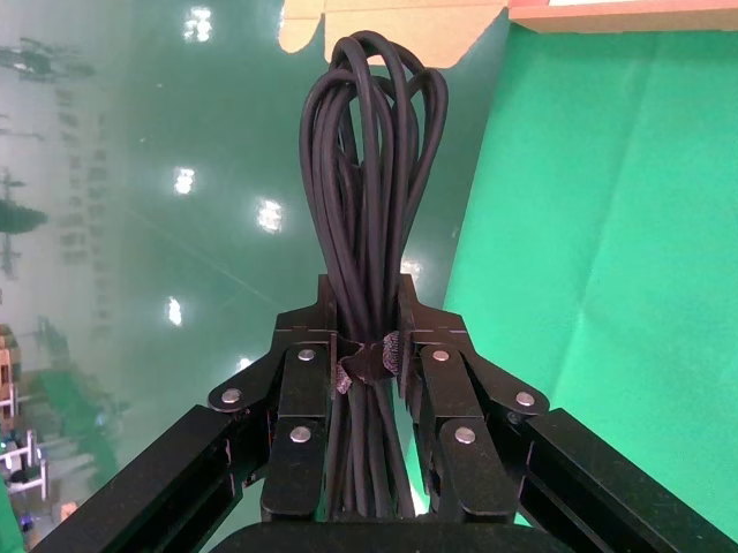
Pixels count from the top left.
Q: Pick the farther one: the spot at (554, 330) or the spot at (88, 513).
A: spot at (554, 330)
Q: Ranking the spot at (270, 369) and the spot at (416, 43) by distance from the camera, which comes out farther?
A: spot at (416, 43)
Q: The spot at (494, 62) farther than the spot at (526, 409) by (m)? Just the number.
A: 0.294
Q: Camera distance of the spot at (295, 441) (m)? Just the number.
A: 0.091
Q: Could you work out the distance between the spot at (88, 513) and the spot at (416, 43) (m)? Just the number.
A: 0.385
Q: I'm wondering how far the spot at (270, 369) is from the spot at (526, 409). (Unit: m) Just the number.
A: 0.058
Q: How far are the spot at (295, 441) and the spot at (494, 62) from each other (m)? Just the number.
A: 0.385
